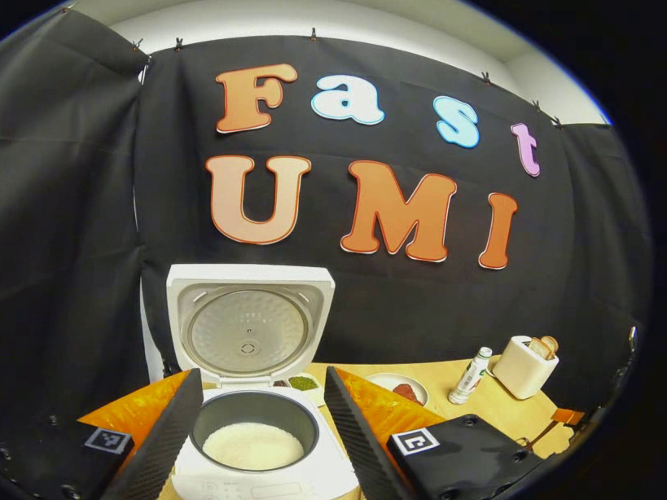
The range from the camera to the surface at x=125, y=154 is 24.1 inches.
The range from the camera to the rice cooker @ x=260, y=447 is 14.4 inches.
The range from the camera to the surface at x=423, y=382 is 27.2 inches.
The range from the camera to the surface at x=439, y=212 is 30.2 inches.
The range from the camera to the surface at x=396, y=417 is 3.6 inches.
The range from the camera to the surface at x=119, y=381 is 22.9 inches.
